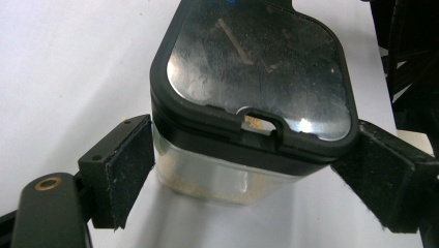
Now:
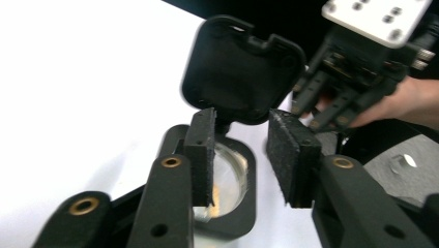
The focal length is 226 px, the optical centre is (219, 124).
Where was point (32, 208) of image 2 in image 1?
[10, 150]
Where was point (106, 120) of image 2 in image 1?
[107, 44]
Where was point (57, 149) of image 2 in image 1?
[43, 78]
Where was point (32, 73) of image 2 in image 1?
out of view
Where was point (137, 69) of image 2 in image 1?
out of view
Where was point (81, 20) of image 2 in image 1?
out of view
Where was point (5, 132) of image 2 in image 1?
out of view
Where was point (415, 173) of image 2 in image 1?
out of view
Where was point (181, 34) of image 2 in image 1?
out of view
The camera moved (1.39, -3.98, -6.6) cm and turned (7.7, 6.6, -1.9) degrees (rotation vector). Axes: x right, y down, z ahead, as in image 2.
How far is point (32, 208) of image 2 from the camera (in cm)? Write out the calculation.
In image 1: (10, 150)
Lens distortion: small
With the camera's turn undone = (10, 150) rotated by (-7.7, -6.6, 1.9) degrees = (-52, 178)
Shift in x = -52 − 32 = -84 px
Pixels from centre = -52 − 219 = -271 px
Depth = (focal length × move right − pixels from centre × move ahead) / shift = (226 × 1.39 − (-271) × (-6.6)) / (-84) = (314.14 − 1788.6) / (-84) = -1474.46 / (-84) = 17.6 cm
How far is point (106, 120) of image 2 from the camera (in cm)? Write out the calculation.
In image 1: (107, 44)
Lens distortion: small
With the camera's turn undone = (107, 44) rotated by (-7.7, -6.6, 1.9) degrees = (80, 69)
Shift in y = 69 − 120 = -51 px
Pixels from centre = 69 − 124 = -55 px
Depth = (focal length × move down − pixels from centre × move ahead) / shift = (226 × (-3.98) − (-55) × (-6.6)) / (-51) = (-899.48 − 363) / (-51) = -1262.48 / (-51) = 24.8 cm
